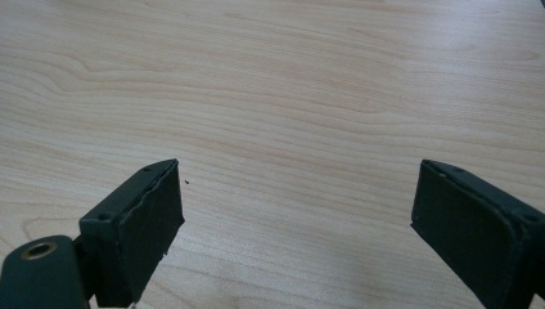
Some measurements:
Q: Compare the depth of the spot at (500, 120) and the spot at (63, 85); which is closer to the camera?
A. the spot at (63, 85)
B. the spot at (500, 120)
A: B. the spot at (500, 120)
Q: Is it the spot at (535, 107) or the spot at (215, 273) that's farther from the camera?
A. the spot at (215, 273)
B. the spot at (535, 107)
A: B. the spot at (535, 107)
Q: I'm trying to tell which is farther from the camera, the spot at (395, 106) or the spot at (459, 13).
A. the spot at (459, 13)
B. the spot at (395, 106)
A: A. the spot at (459, 13)
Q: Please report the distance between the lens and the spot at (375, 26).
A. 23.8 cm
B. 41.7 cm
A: A. 23.8 cm
